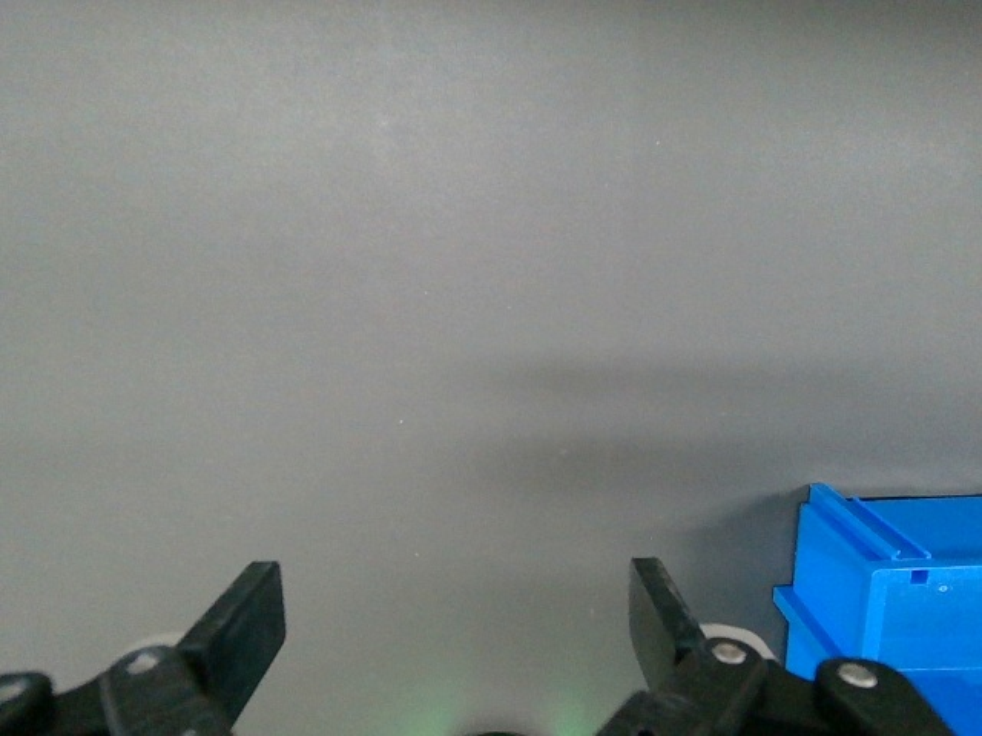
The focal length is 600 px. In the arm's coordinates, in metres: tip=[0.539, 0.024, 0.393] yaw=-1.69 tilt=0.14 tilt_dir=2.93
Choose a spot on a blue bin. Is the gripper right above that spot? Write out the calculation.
Blue bin: at (887, 568)
Where the gripper would land: (490, 343)
Offset right in the image ≈ 0.304 m
Offset up in the image ≈ -0.154 m
Image right, in the arm's axes = (cos(yaw), sin(yaw)) = (cos(-1.69), sin(-1.69)) = (-0.119, -0.993)
Image up, in the arm's axes = (-sin(yaw), cos(yaw)) = (0.993, -0.119)
Move = offset right × image right + offset up × image up = 0.304 × (-0.119, -0.993) + (-0.154) × (0.993, -0.119) = (-0.189, -0.284) m
Goal = tip + move = (0.539, 0.024) + (-0.189, -0.284) = (0.350, -0.260) m
Length of the move = √((-0.189)² + (-0.284)²) = 0.341 m
Lined up (within 0.02 m)? 0.341 ≥ 0.02, so no
